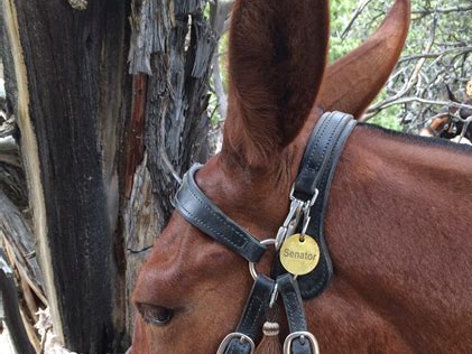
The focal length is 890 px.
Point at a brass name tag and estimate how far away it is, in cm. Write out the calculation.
Position in the image: (299, 254)
Opposite edges: (287, 270), (312, 238)
Span in pixels = sqrt((312 - 287)^2 + (270 - 238)^2) = 41 px
Physical span: about 5.0 cm
Depth = focal length * physical span / span in pixels = 890 * 5.0 / 41 = 108.5 cm
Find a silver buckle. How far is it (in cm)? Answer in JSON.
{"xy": [288, 353], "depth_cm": 110.5}
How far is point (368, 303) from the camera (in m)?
1.120
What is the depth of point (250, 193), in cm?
109.3
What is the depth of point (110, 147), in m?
1.301
